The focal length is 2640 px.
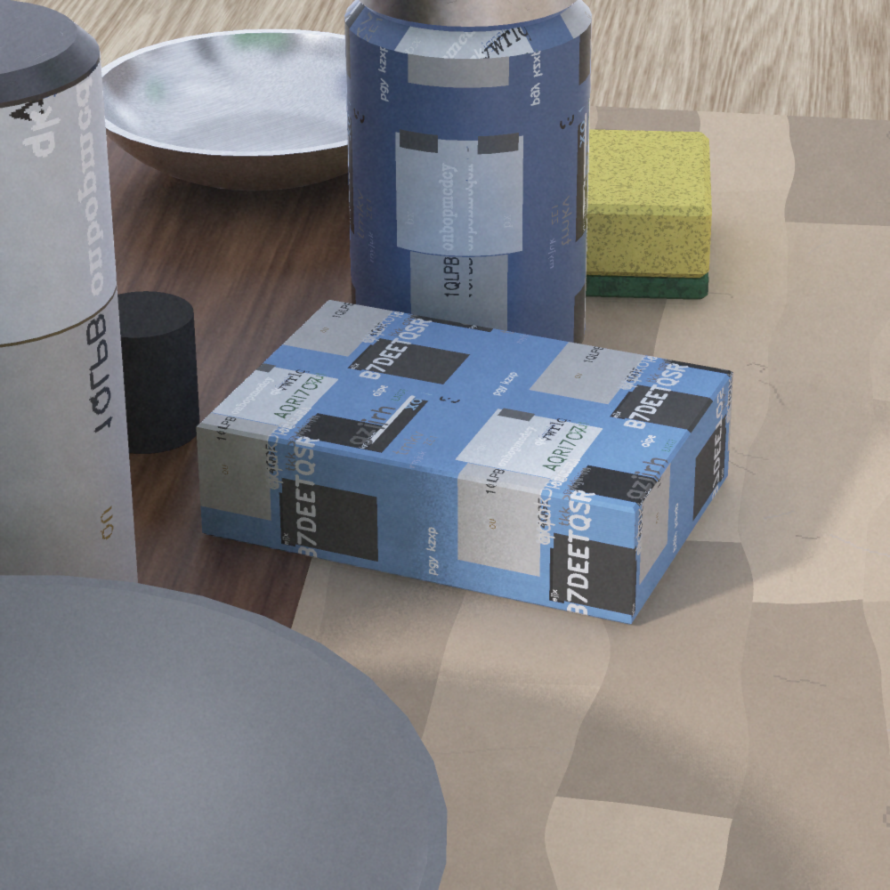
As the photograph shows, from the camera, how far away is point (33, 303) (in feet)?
1.65

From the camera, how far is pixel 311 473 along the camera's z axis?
58.2 centimetres

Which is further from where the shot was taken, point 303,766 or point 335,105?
point 335,105

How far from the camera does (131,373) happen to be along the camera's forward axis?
0.62 m

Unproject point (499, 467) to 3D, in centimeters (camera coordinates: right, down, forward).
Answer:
(1.2, 0.5, 56.9)

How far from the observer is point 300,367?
612 mm

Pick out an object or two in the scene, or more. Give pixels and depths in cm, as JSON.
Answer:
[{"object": "cap", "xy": [158, 370], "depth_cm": 62.6}]

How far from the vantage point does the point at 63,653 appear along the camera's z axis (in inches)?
19.32

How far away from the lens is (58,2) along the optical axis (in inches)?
135.26

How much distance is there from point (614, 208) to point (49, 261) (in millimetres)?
232

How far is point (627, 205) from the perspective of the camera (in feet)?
2.29

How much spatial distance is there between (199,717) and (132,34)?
9.583 ft

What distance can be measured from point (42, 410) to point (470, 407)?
0.12 metres

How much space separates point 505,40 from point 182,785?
8.48 inches

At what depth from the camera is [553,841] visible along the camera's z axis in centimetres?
50.2

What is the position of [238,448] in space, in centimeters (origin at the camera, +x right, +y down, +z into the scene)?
(-4.6, 0.1, 58.6)

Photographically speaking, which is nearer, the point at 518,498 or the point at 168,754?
the point at 168,754

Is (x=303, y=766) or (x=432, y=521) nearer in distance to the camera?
(x=303, y=766)
